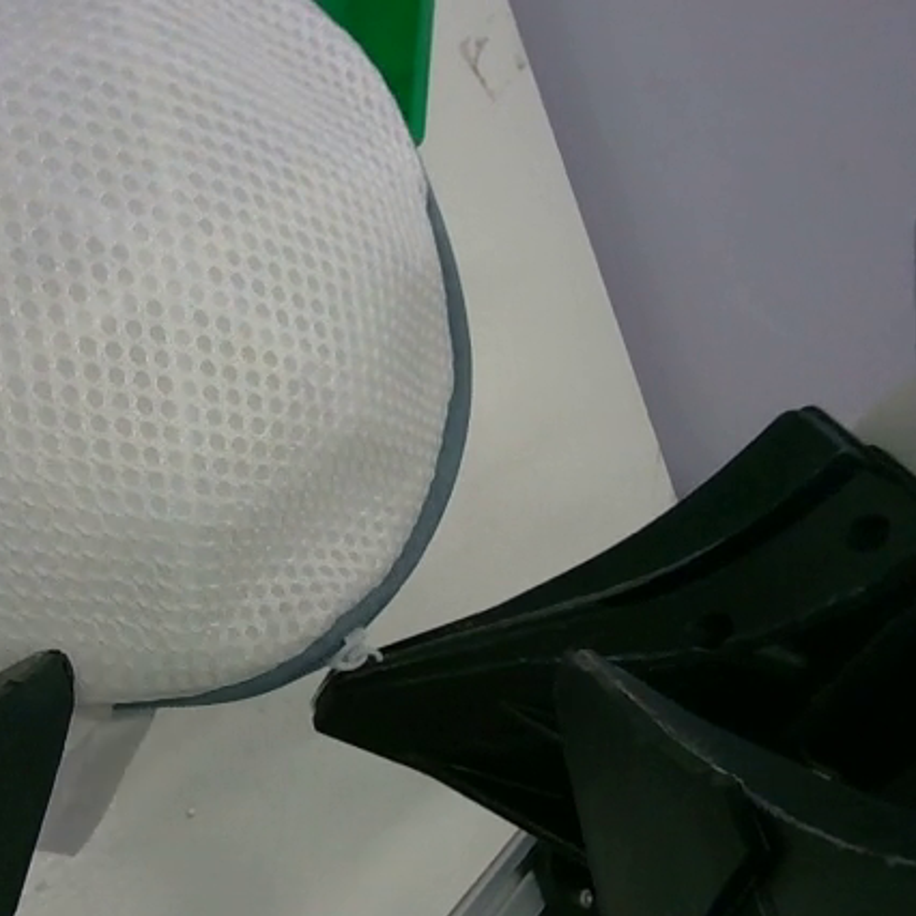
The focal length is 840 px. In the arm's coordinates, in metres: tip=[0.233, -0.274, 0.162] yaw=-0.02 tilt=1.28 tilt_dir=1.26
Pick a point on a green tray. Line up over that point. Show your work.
Green tray: pixel (392, 52)
Going straight down, the gripper lands at: (225, 677)
Offset right in the image ≈ 0.139 m
Offset up in the image ≈ 0.336 m
Image right, in the arm's axes = (cos(yaw), sin(yaw)) = (cos(-0.02), sin(-0.02)) = (1.000, -0.020)
Image up, in the arm's axes = (-sin(yaw), cos(yaw)) = (0.020, 1.000)
Move = offset right × image right + offset up × image up = 0.139 × (1.000, -0.020) + 0.336 × (0.020, 1.000) = (0.146, 0.333) m
New position = tip + move = (0.233, -0.274) + (0.146, 0.333) = (0.379, 0.059) m
Length of the move = √(0.146² + 0.333²) = 0.364 m
Lined up already (within 0.02 m)? 0.364 ≥ 0.02, so no
